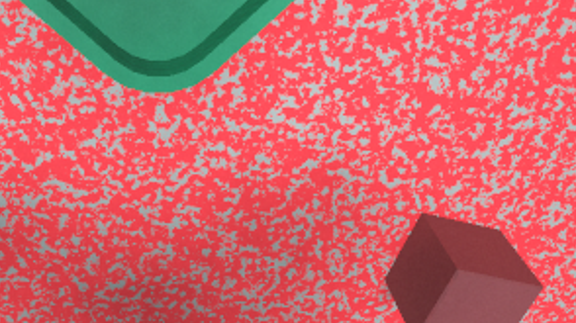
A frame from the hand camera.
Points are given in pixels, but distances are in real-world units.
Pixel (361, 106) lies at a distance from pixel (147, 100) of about 8.0cm.
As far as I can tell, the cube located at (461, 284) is 26.6cm from the camera.
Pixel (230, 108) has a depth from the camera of 25.0cm.
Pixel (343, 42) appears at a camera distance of 24.5cm.
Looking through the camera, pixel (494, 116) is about 27.5cm away.
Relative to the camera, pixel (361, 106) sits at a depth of 26.1cm.
